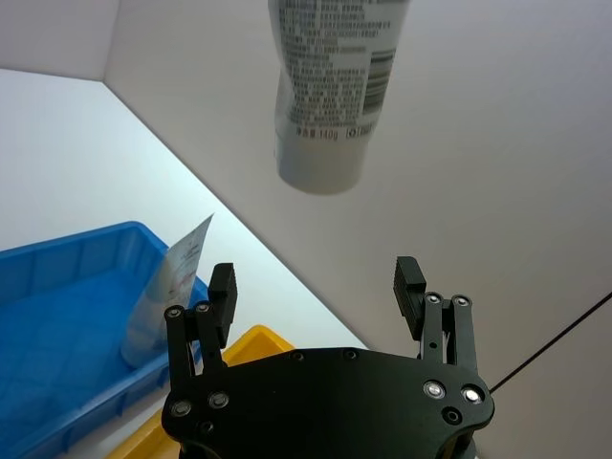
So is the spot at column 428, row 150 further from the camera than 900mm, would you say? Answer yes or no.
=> No.
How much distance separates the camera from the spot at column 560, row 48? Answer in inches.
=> 14.3in.
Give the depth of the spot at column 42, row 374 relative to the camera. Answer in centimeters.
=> 33.3cm.
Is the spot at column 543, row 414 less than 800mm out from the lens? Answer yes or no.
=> Yes.
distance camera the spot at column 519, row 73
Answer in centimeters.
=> 38.5cm.
